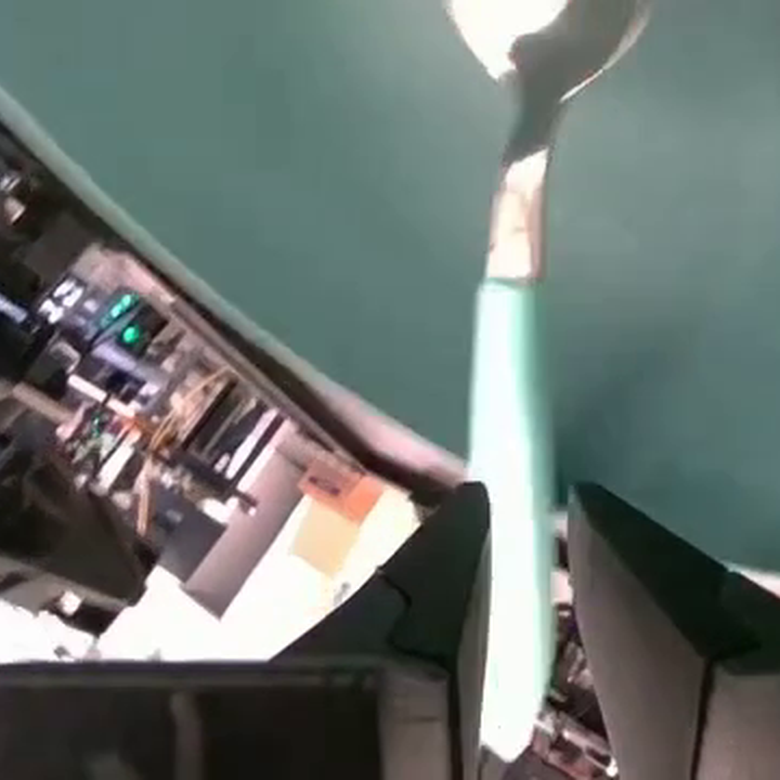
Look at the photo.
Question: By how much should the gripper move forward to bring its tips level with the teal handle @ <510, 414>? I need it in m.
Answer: 0.010

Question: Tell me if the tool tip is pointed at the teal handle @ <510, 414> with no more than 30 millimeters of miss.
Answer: yes

